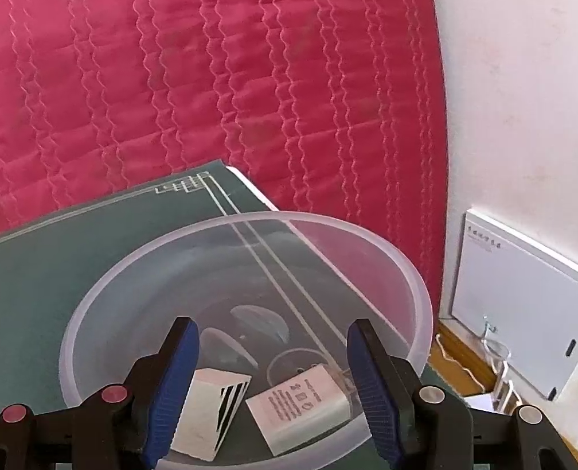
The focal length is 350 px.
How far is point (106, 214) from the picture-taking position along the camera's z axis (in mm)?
443

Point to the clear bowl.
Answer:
[246,247]

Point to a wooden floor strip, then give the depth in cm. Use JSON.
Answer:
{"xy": [469, 360], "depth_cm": 87.1}

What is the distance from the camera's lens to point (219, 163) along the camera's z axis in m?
0.551

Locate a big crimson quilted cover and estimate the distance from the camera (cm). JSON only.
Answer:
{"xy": [108, 34], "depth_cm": 41.4}

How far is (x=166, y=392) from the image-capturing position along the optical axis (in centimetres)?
7.9

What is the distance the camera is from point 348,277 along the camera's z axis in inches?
10.41

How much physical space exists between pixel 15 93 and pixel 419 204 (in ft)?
2.666

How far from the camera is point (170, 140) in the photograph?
0.519 meters

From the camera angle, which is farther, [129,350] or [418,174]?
[418,174]

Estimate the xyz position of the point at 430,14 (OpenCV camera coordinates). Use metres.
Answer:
(0.306, -0.463, 0.598)

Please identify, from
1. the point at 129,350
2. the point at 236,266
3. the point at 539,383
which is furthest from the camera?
the point at 539,383

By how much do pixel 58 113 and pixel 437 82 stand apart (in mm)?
725

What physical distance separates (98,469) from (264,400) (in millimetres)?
114

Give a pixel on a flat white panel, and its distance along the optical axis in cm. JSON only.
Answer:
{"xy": [523, 304], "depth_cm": 64.9}

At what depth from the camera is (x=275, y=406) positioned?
5.95 inches

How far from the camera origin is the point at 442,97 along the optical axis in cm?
68.7

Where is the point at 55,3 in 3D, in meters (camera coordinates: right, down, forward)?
(-0.345, -0.349, 0.357)

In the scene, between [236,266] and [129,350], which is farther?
[236,266]

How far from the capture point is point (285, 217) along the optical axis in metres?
0.298

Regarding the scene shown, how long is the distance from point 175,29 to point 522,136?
65.1cm
